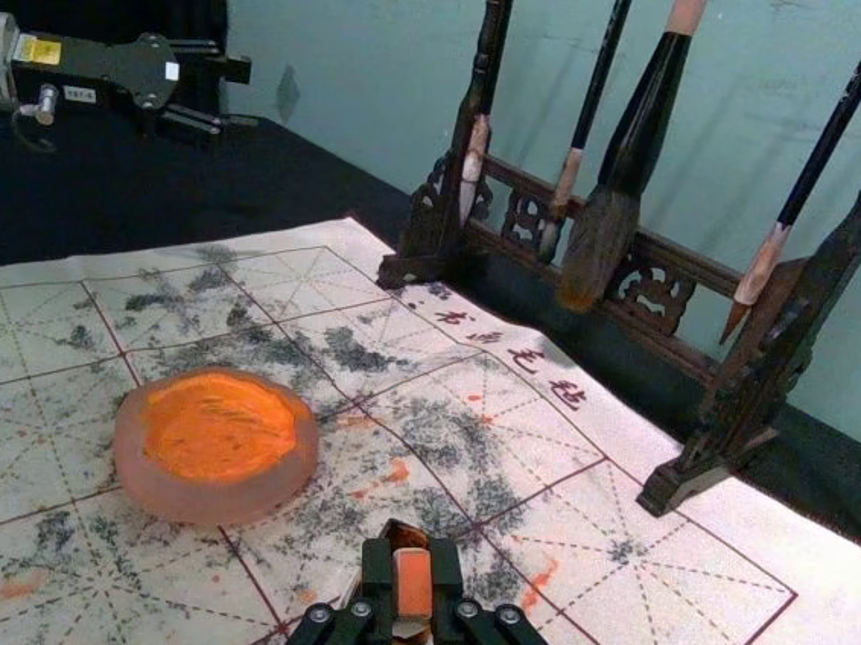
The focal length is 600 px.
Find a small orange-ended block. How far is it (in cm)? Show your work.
Pixel: (413, 562)
Edges: (410, 547), (415, 619)
Size in the image = sqrt((415 - 410)**2 + (619 - 547)**2) = 72 px
Actual size ~ 1.7 cm
Distance = focal length * actual size / size in the image = 600 * 1.7 / 72 = 14.2 cm
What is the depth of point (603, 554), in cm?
26.5
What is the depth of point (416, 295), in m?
0.454
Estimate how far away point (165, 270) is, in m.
0.440
